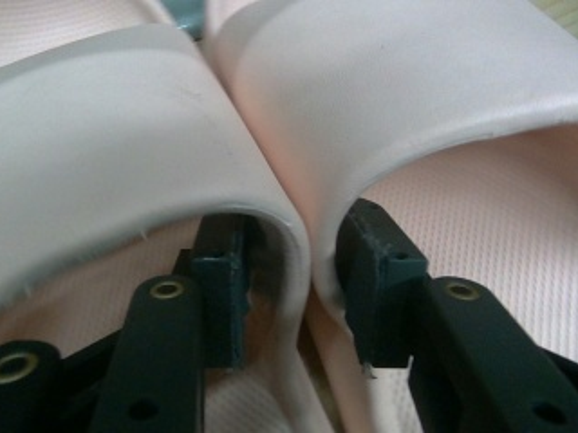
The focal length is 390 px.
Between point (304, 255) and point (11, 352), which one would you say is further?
point (304, 255)

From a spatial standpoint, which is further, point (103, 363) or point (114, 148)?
point (114, 148)

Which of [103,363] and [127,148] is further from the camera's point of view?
[127,148]

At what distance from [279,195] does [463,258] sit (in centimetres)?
10.2

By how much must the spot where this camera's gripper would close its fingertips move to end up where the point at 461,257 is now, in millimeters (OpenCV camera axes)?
(68, 9, 48)

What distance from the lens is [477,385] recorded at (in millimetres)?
56

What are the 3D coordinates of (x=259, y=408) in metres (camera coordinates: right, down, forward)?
(-0.008, 0.050, 0.102)

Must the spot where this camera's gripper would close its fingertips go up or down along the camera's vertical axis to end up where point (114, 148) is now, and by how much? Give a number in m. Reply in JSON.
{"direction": "up", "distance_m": 0.024}

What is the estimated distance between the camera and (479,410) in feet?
0.18

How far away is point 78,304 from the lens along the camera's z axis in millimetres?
125

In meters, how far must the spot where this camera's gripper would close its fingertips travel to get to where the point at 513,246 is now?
0.11

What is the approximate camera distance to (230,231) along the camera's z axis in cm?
8.8

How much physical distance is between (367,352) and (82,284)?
0.10 m

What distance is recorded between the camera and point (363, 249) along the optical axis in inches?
3.36

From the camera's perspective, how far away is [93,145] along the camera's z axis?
92 millimetres

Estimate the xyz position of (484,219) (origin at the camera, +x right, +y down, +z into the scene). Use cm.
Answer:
(8.1, 0.1, 17.1)

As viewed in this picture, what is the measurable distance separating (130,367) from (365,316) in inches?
1.94

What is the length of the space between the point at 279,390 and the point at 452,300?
0.177 feet

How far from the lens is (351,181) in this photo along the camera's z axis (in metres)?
0.09

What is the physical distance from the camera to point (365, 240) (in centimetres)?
8.5

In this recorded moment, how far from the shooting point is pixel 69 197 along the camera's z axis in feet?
0.28

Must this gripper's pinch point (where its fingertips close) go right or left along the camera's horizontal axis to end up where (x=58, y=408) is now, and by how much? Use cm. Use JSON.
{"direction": "left", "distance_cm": 3.4}

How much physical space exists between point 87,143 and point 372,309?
7.7cm

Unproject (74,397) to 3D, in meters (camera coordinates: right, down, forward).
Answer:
(-0.034, 0.029, 0.059)
